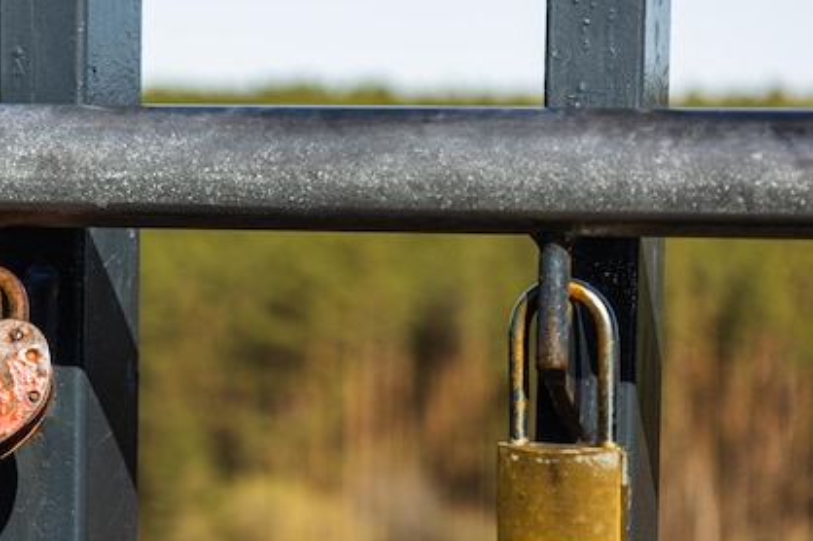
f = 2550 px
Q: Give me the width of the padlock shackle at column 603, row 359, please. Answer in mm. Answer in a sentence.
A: My estimate is 33 mm.
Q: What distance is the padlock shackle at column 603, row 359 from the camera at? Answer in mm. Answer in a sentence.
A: That's 782 mm.
